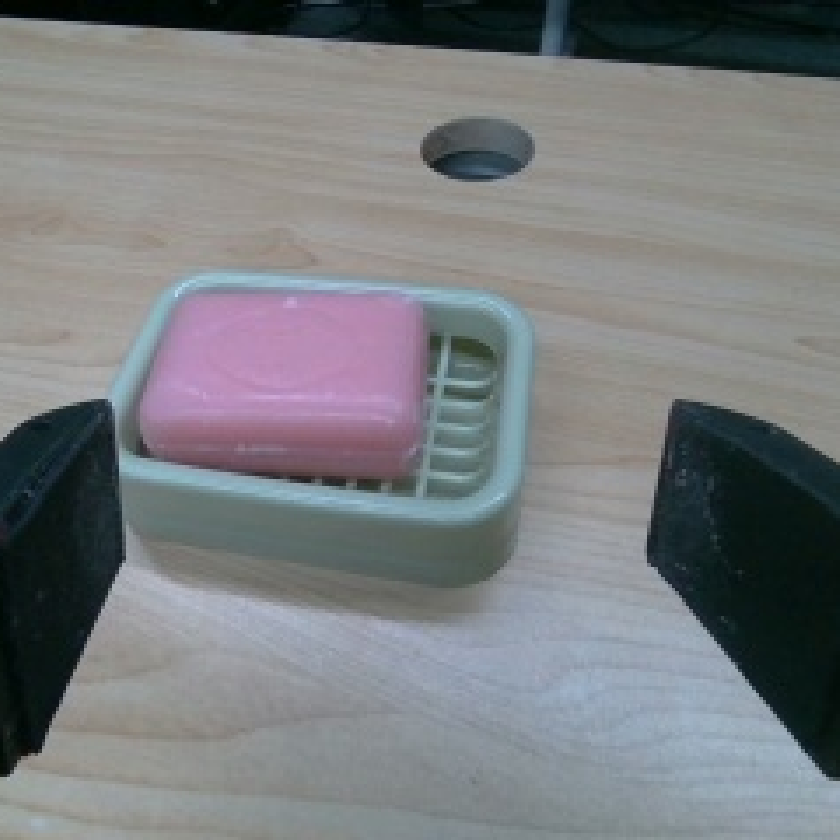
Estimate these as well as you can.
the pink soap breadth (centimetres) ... 7.6
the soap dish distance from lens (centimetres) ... 19.3
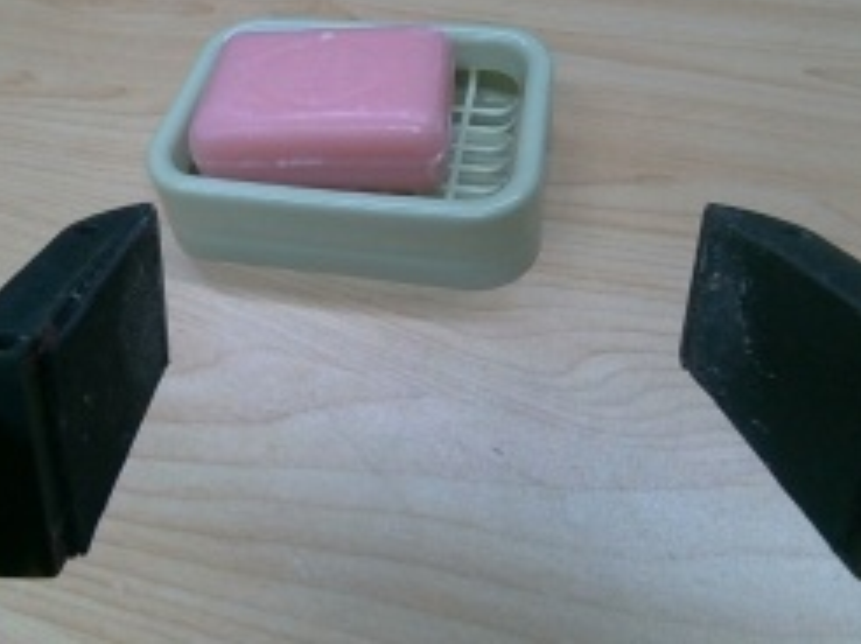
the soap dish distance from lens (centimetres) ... 21.5
